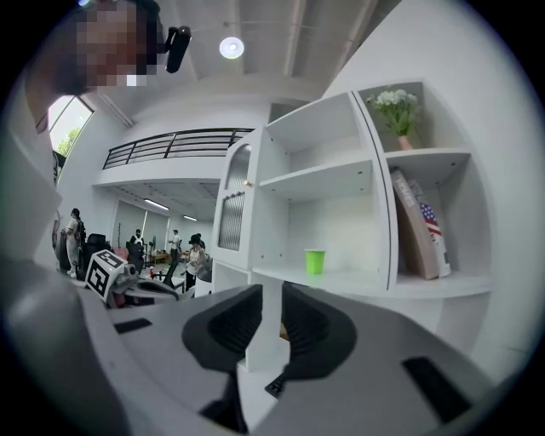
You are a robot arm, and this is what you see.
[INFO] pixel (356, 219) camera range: 46.2 cm.
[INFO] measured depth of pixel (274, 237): 56.2 cm.
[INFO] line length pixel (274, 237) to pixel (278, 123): 52.5 cm.
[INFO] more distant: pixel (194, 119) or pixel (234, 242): Pixel (194, 119).
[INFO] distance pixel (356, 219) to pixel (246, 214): 43.5 cm.
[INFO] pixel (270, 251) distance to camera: 53.2 cm.
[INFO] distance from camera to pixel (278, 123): 51.6 cm.
